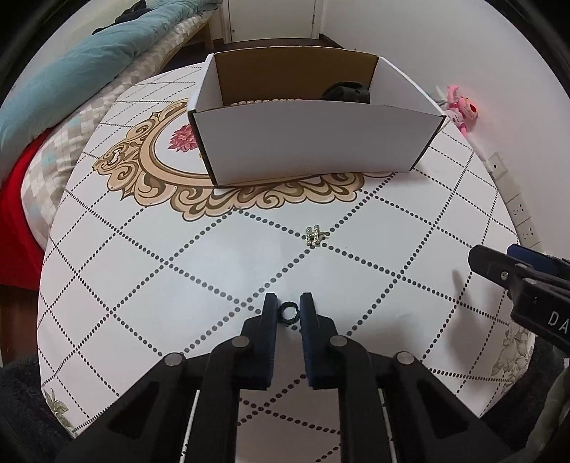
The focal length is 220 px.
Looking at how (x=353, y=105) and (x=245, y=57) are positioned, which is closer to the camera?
(x=353, y=105)

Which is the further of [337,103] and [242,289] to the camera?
[242,289]

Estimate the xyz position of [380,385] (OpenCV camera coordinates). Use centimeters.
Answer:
(3.3, 5.1, 6.0)

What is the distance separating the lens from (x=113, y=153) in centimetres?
17.9

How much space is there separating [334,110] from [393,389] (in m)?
0.138

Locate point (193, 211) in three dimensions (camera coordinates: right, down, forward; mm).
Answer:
(-69, -23, 152)

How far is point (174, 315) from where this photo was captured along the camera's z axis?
12.2 cm

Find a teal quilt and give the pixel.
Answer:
(71, 61)

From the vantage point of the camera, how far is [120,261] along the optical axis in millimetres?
133

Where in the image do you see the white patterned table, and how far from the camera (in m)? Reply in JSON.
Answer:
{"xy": [214, 271], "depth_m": 0.135}

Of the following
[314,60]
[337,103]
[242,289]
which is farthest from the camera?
[314,60]

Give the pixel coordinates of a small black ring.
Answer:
(288,312)

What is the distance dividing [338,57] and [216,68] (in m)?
0.123

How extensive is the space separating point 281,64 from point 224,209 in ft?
0.518

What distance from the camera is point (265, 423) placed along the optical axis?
98 mm

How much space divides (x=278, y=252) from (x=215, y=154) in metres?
0.077

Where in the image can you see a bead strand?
[258, 101]

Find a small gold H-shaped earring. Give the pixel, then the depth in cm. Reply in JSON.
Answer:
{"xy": [314, 235], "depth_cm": 14.7}

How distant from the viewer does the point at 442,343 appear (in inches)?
4.64

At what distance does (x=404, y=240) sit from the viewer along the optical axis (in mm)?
148

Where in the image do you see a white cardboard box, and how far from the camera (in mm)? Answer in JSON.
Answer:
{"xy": [310, 142], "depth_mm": 134}

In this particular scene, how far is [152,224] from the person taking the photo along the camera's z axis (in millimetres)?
146

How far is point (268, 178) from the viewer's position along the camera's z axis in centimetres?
16.2
